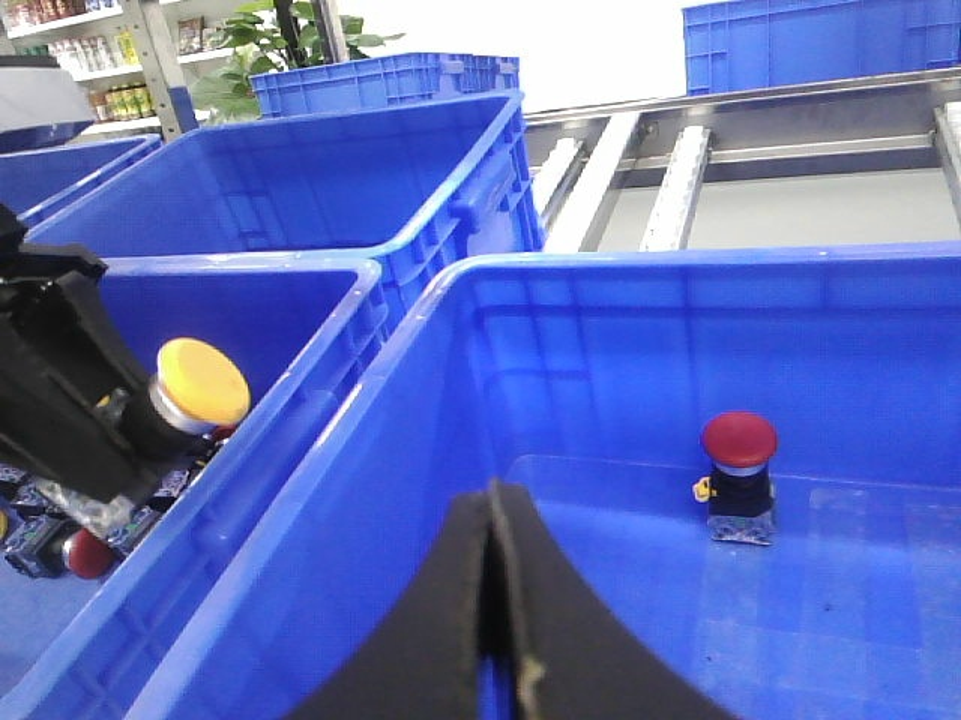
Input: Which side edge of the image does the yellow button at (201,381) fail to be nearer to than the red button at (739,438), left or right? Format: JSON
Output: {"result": "right"}
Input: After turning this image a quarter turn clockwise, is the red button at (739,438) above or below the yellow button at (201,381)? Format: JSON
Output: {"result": "below"}
